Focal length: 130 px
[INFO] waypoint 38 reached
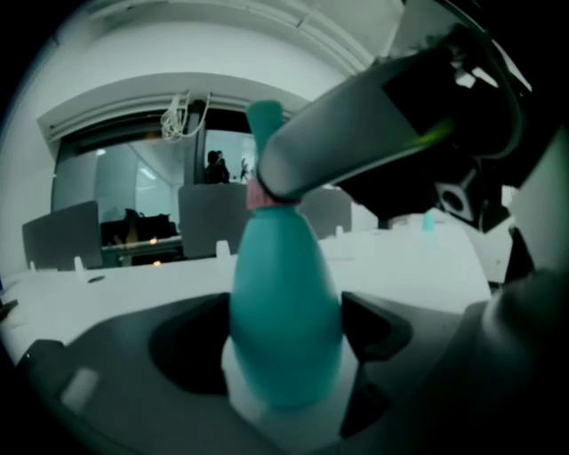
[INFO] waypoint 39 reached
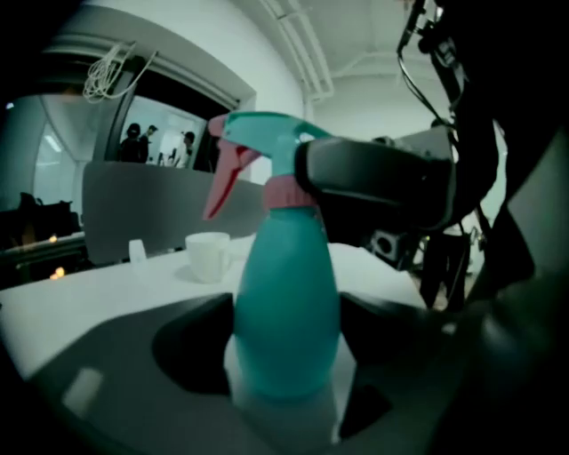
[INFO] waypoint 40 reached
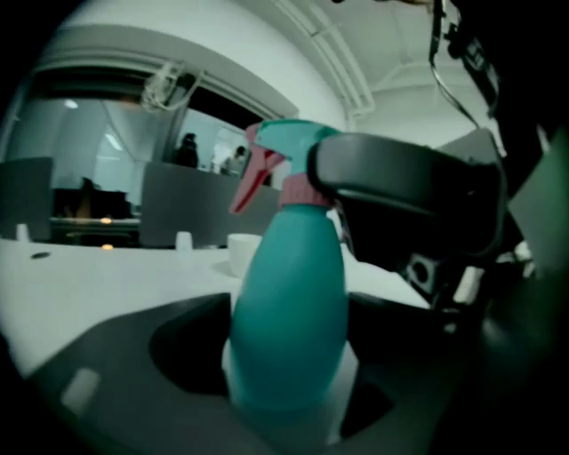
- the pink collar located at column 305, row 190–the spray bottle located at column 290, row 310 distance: 6.4 centimeters
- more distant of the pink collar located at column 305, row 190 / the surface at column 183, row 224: The surface at column 183, row 224
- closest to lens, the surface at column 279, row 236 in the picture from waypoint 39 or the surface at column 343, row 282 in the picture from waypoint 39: The surface at column 279, row 236 in the picture from waypoint 39
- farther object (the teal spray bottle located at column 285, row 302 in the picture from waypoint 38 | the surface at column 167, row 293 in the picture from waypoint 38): The surface at column 167, row 293 in the picture from waypoint 38
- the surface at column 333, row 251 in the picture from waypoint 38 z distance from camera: 42.8 centimeters
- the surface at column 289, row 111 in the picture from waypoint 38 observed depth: 88.0 centimeters
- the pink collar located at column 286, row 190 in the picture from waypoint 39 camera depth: 6.7 centimeters
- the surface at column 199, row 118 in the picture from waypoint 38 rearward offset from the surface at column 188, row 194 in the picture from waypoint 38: 27.2 centimeters
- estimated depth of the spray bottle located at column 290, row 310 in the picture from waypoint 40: 5.9 centimeters
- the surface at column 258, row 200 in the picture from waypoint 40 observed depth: 49.5 centimeters
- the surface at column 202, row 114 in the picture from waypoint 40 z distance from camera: 75.9 centimeters
